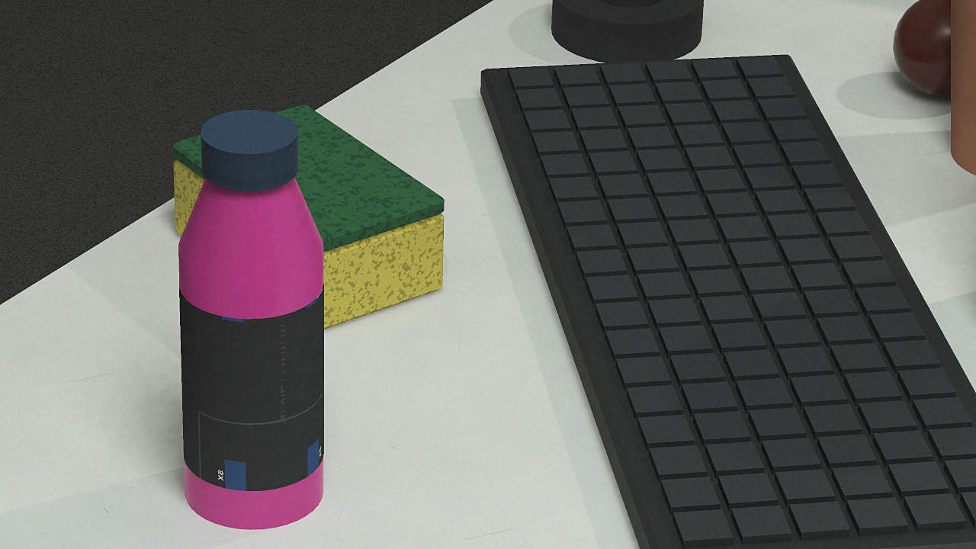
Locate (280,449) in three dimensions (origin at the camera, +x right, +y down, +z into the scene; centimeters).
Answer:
(-6.6, 5.6, 101.6)

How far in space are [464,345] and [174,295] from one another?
0.11m

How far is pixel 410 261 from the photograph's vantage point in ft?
3.77

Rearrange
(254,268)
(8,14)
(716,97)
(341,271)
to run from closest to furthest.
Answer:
(254,268) → (341,271) → (716,97) → (8,14)

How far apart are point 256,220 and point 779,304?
0.760 ft

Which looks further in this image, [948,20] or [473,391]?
[948,20]

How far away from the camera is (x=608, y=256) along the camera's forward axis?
115.6cm

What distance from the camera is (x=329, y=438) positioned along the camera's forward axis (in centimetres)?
107.7

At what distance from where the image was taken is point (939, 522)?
1011 millimetres

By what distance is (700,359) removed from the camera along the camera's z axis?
3.593 ft

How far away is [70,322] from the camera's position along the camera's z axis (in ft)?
3.74

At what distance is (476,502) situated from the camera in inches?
41.16

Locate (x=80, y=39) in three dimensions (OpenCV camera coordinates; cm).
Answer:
(-41.1, -23.7, 320.3)

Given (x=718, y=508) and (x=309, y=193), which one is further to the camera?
(x=309, y=193)

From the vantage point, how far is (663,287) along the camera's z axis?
1137mm

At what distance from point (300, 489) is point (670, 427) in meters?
0.13

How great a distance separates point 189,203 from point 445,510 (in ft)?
0.65
